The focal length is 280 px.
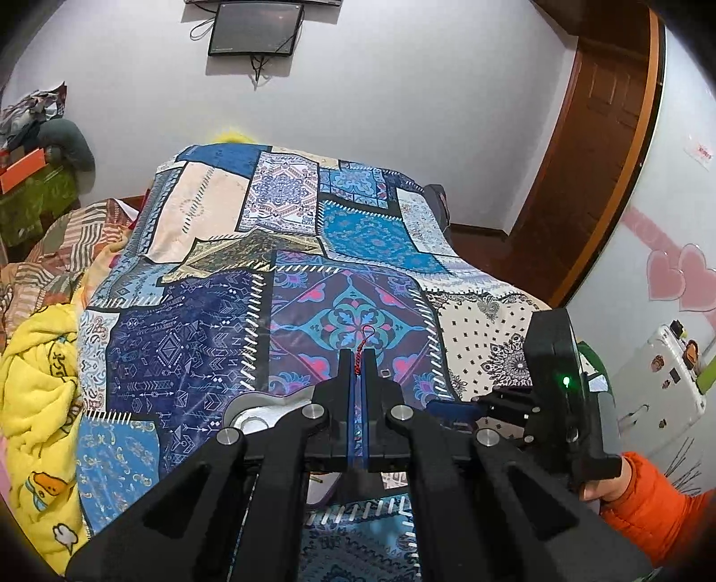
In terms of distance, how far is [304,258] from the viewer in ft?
1.193

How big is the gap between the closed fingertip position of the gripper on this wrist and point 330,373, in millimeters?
136

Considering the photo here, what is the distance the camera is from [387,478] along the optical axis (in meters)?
0.182

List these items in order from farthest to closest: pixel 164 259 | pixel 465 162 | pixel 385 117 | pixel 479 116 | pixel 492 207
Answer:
pixel 492 207, pixel 465 162, pixel 479 116, pixel 385 117, pixel 164 259

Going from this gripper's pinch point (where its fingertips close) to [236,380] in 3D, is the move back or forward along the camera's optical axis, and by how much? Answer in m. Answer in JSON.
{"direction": "forward", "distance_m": 0.086}

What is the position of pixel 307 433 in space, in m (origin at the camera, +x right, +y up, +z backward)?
(-0.015, -0.042, -0.071)

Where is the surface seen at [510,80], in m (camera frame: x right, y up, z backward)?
(0.992, 1.360, -1.205)

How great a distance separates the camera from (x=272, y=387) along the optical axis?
222mm

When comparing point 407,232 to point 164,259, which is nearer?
point 164,259

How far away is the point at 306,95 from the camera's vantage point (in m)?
1.083

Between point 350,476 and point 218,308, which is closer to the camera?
point 350,476

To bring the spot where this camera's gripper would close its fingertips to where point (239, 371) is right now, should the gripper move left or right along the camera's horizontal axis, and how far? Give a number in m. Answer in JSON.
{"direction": "left", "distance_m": 0.107}

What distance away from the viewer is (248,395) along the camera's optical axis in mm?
186

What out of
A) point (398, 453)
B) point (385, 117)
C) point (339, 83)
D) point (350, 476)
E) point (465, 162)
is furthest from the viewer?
point (465, 162)

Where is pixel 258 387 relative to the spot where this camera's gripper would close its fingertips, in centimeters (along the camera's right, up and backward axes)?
(-8.8, -5.2, -8.8)

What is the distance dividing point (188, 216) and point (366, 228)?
392 mm

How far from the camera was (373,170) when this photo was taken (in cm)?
76.9

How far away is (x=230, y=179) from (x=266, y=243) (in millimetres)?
294

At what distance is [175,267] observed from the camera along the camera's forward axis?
35.4 centimetres

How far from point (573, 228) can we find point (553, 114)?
3.019 feet

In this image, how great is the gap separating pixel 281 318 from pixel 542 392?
0.792 ft

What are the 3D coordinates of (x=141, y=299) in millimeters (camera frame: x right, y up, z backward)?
(-276, -13, -267)

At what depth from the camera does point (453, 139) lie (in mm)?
1456

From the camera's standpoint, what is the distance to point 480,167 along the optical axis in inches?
64.50

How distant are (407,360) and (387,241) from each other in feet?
1.221

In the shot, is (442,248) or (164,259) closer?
(164,259)

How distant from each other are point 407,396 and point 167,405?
0.773 ft
